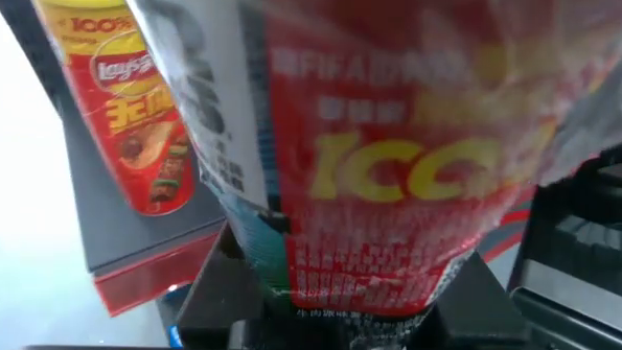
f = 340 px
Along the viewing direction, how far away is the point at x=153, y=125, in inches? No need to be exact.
Roughly 10 in.

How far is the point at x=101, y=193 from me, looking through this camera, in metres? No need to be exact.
Roughly 0.33 m.

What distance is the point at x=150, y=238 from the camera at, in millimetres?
Roughly 307 mm.

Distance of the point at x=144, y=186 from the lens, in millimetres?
Roughly 296 mm.

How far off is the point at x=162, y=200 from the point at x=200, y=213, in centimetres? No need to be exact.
Roughly 4 cm.

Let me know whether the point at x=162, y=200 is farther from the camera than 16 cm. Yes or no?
Yes.

